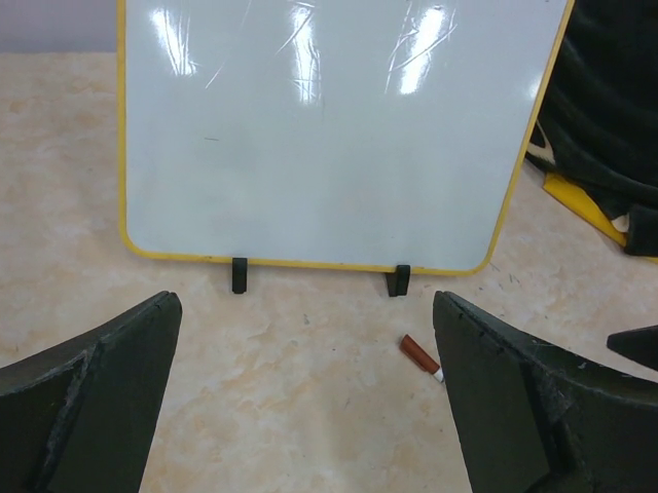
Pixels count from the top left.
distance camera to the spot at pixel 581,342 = 47.8 cm
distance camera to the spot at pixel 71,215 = 40.6 cm
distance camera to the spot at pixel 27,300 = 35.5 cm
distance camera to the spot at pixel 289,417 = 36.2 cm
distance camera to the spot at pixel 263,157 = 36.2 cm
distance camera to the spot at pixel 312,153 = 36.9 cm
